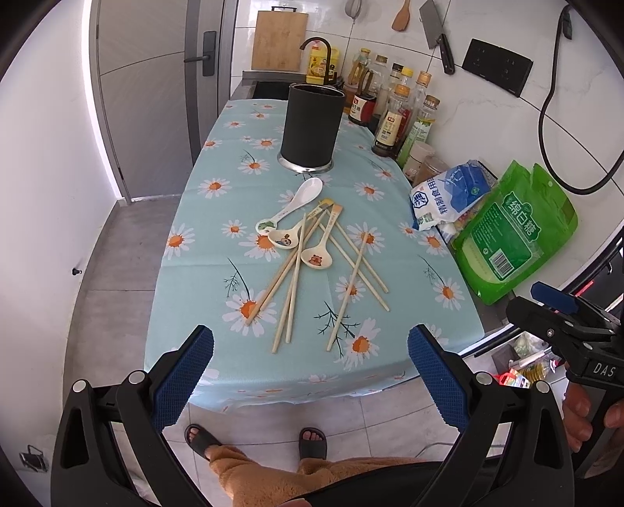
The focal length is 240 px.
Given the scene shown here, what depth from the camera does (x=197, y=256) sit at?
0.30m

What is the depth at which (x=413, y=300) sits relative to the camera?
0.32 metres

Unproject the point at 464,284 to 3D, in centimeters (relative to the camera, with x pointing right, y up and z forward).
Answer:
(25.5, -4.1, 35.0)

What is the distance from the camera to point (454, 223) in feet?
1.28

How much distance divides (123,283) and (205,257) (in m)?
1.30

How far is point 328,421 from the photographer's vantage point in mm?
925

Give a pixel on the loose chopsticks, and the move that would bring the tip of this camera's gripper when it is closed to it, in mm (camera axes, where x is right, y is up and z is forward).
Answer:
(294, 286), offset (-23, 4, 163)

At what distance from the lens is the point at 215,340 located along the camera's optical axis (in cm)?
24.1

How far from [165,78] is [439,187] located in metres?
1.47

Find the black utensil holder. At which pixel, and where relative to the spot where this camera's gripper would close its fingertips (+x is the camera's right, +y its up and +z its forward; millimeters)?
[312,127], offset (-2, 274, 255)

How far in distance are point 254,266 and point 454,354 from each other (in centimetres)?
26.4

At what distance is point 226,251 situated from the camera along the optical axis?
314 mm

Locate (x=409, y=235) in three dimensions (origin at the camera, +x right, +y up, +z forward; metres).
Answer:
(0.168, 0.045, 0.398)

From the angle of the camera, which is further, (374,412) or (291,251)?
(374,412)

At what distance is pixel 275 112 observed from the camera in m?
0.66

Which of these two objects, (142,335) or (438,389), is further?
(142,335)

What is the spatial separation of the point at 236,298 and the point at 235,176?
25.4 cm

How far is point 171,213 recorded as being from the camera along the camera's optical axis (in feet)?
4.88
